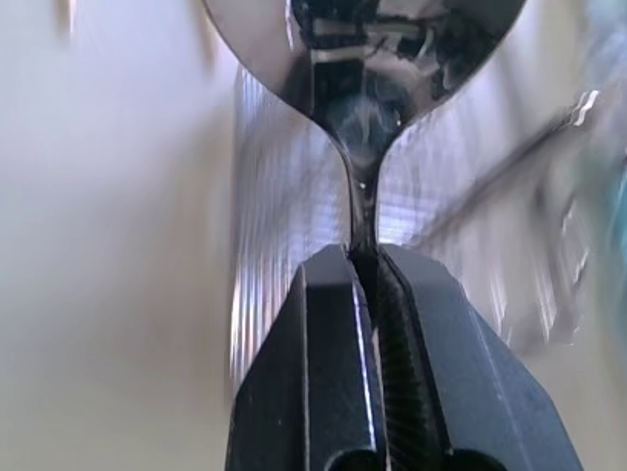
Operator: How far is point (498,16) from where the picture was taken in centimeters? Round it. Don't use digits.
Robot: Ten centimetres
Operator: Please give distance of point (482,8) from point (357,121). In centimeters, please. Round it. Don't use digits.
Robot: Three centimetres
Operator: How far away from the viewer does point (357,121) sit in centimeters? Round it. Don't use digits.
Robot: Ten centimetres
